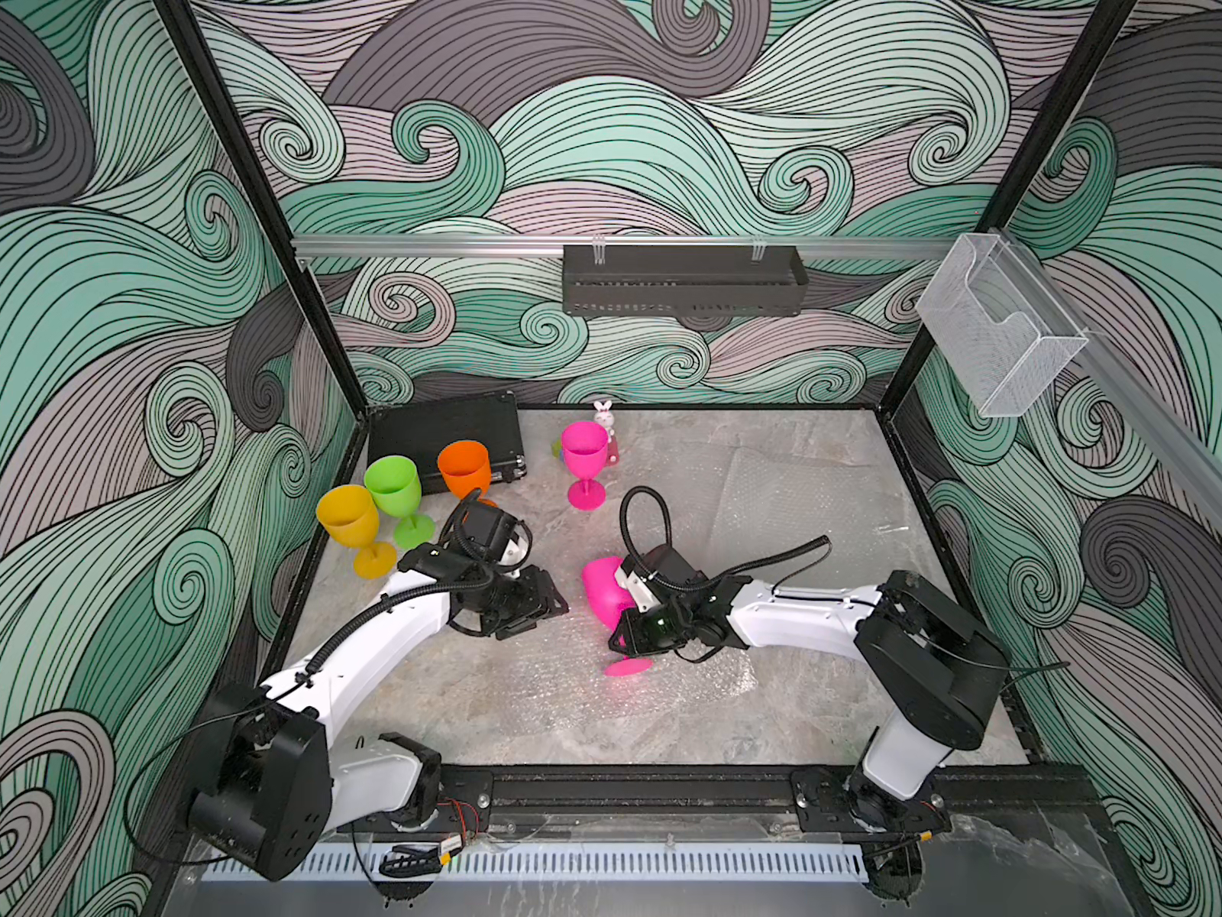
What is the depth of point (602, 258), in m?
0.964
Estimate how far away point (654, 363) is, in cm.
119.8
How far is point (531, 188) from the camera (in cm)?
91.2
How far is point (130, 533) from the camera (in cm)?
66.7
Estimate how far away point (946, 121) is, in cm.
83.4
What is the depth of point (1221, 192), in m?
0.606
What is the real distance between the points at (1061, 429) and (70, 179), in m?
1.289
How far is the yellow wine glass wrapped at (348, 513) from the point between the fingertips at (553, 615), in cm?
35.5
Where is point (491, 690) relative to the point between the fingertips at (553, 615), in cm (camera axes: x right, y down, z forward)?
-9.7, 12.2, 2.6
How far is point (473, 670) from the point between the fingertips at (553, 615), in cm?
17.0
